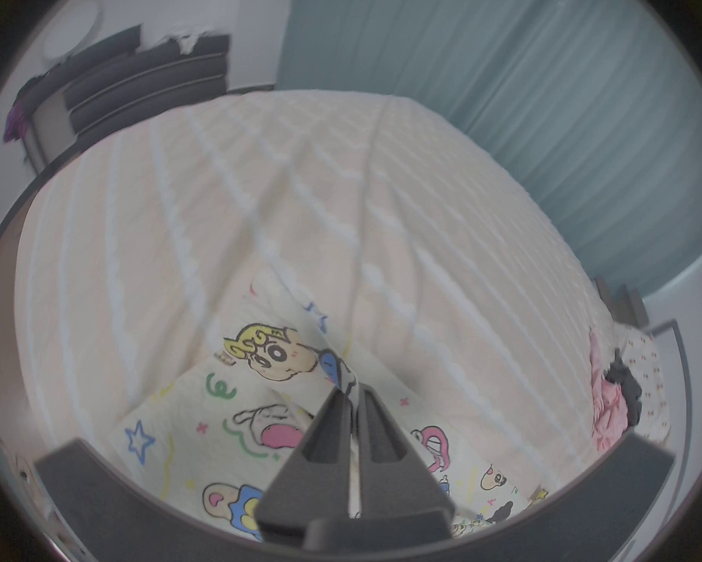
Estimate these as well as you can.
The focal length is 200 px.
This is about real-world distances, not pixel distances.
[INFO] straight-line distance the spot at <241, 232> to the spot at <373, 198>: 17.4 centimeters
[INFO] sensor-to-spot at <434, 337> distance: 19.2 centimeters
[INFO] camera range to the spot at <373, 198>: 26.0 centimeters
